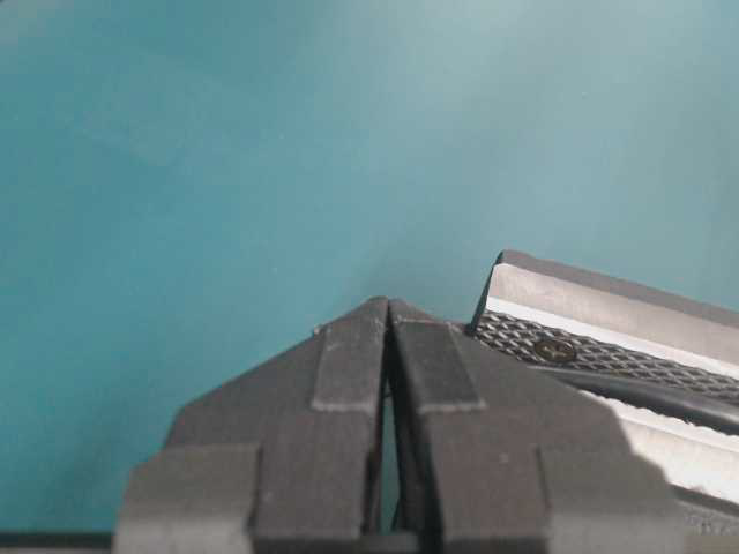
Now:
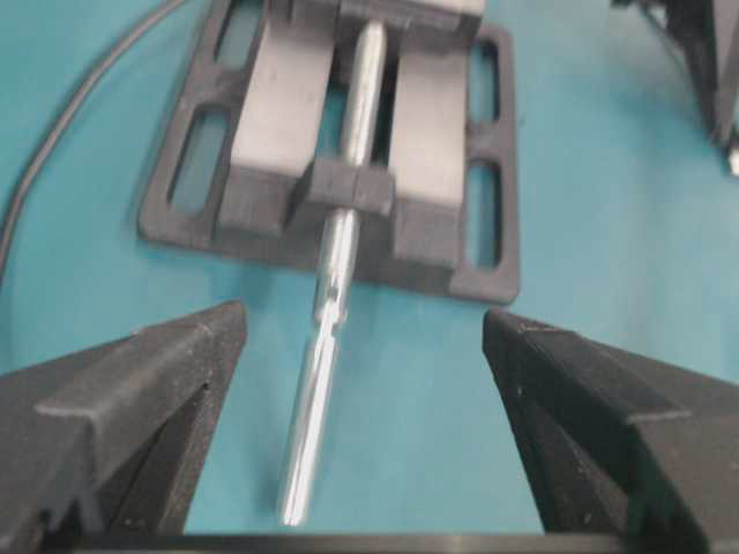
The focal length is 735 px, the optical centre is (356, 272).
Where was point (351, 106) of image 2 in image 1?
out of view
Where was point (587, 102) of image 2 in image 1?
out of view
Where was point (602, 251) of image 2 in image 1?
out of view
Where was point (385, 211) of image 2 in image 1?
out of view
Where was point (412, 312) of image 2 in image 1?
out of view
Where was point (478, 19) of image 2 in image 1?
out of view
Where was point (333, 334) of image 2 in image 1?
out of view
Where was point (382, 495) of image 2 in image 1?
out of view
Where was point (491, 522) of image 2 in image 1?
out of view
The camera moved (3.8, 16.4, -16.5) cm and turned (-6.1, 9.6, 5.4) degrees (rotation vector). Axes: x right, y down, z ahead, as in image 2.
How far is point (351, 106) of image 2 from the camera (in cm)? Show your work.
Same point in image 1: out of view, so can't triangulate
Estimated depth ≈ 31.8 cm
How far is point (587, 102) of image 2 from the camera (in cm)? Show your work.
Same point in image 1: out of view, so can't triangulate
Estimated depth ≈ 41.6 cm
